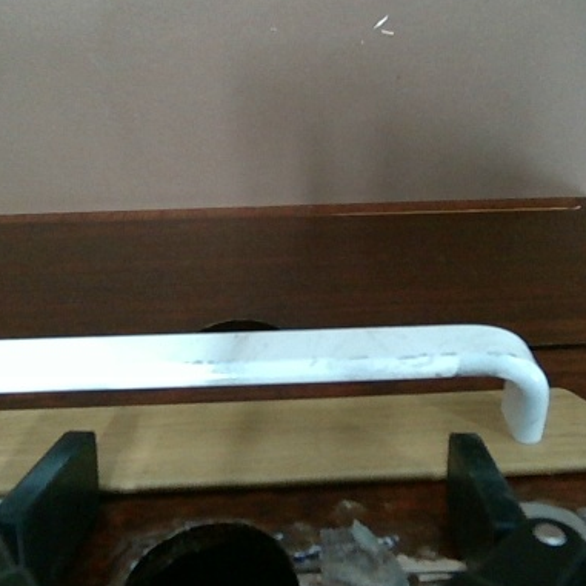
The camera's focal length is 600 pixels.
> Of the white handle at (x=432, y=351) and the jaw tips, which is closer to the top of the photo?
the white handle at (x=432, y=351)
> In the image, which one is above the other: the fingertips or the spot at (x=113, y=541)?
the fingertips
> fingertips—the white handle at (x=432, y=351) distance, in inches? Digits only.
2.2
